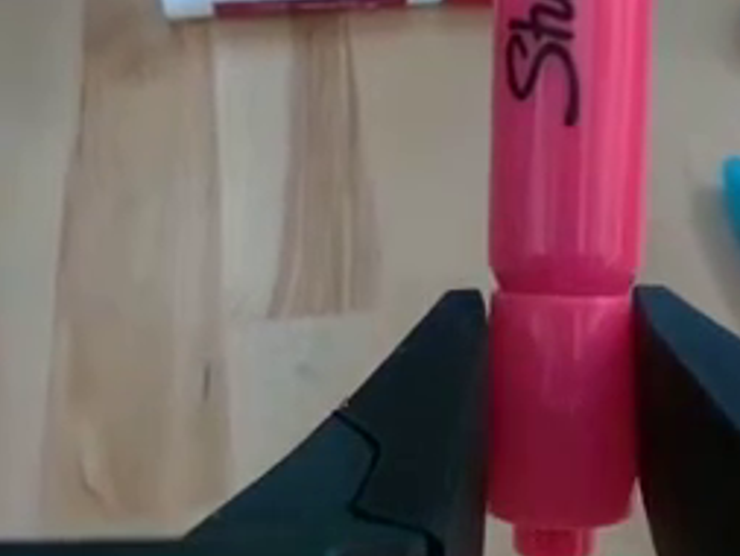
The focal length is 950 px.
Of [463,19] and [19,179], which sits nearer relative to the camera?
[19,179]

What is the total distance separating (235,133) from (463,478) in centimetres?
23.7

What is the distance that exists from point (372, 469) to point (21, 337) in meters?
0.211

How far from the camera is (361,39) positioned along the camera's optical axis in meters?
0.319

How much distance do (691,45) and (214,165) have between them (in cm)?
16.8

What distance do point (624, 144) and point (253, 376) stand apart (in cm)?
16.8

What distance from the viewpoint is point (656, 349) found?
0.091 meters

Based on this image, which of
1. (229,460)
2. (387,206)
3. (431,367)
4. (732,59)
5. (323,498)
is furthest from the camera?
(732,59)

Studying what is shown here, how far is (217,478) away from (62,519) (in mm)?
35

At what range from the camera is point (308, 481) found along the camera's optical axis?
66 millimetres

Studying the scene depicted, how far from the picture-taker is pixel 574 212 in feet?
0.323

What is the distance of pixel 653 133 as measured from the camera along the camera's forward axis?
297mm

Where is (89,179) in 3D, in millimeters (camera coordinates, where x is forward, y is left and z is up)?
(286, 80, 29)

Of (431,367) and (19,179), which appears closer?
(431,367)

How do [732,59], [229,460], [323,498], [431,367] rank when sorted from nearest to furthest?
[323,498] < [431,367] < [229,460] < [732,59]

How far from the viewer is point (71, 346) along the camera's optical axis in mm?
257

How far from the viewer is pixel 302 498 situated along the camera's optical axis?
64 millimetres

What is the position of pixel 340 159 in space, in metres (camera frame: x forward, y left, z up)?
(0.290, 0.008, 0.036)

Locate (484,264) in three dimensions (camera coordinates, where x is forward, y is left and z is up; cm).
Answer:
(27.0, -3.3, 0.4)

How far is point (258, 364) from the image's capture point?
0.254m

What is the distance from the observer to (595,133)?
98 mm

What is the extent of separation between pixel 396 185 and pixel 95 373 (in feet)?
0.320

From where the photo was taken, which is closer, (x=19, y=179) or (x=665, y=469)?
(x=665, y=469)
